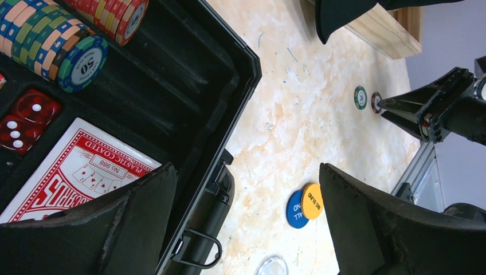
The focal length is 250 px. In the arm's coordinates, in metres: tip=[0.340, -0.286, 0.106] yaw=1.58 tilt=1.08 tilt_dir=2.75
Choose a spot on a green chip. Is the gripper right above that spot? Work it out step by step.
Green chip: at (360, 91)
Where the gripper would land: (213, 167)
Error right in the picture ≈ 0.313 m
Error up in the picture ≈ 0.120 m
Picture right, in the arm's axes = (cos(yaw), sin(yaw)) = (cos(1.58), sin(1.58)) = (-0.009, 1.000)
Picture up, in the arm's axes = (-sin(yaw), cos(yaw)) = (-1.000, -0.009)
Move = error right × picture right + error up × picture up = 0.313 × (-0.009, 1.000) + 0.120 × (-1.000, -0.009) = (-0.123, 0.312) m
New position = tip + move = (0.340, -0.286) + (-0.123, 0.312) = (0.217, 0.026) m
Length of the move = √((-0.123)² + 0.312²) = 0.335 m
Lined up (within 0.02 m)? 0.335 ≥ 0.02, so no
